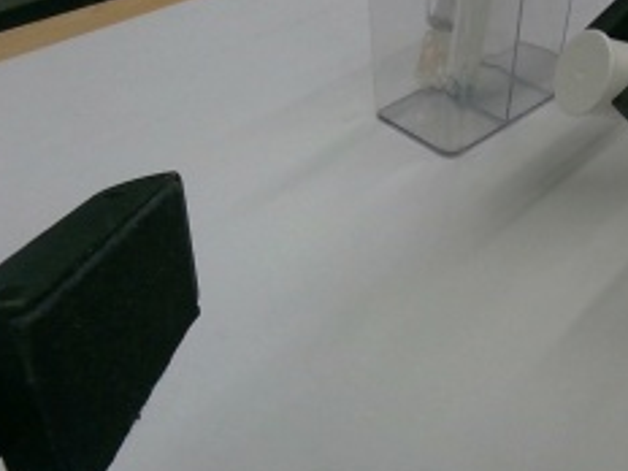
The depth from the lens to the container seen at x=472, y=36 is 25 cm.
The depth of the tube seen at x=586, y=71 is 18 cm.
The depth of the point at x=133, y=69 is 39 cm.
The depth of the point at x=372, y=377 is 20 cm.
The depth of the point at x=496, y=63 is 27 cm.
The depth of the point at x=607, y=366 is 19 cm.
